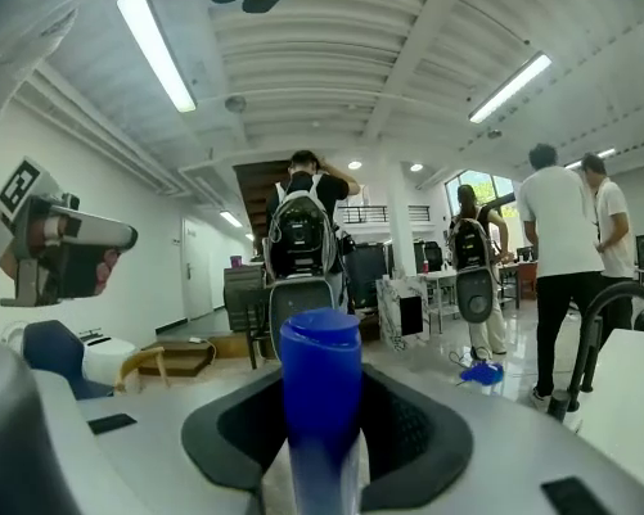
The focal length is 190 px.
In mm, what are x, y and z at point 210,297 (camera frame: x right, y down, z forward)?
(-2582, 894, 4084)

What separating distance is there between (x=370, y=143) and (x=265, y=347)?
3.063 metres

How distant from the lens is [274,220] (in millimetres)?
960

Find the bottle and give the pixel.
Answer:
(320, 376)

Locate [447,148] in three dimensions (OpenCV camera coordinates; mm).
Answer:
(2174, -1941, 2798)

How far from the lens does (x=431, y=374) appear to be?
1.347 metres

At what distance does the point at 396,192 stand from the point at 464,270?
5.096 feet

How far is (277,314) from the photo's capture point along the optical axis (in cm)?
89.0

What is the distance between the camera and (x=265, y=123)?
2160 millimetres

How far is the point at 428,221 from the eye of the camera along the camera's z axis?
737.3cm

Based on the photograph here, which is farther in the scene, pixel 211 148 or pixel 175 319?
pixel 175 319

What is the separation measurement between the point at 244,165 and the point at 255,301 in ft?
6.827

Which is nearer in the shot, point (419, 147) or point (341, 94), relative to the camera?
point (341, 94)

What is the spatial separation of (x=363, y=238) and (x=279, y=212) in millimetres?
7473

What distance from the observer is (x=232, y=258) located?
2474mm

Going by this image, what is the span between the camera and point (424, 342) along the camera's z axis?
1950mm

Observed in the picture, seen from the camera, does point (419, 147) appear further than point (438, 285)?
Yes

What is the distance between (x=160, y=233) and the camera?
8.617 feet
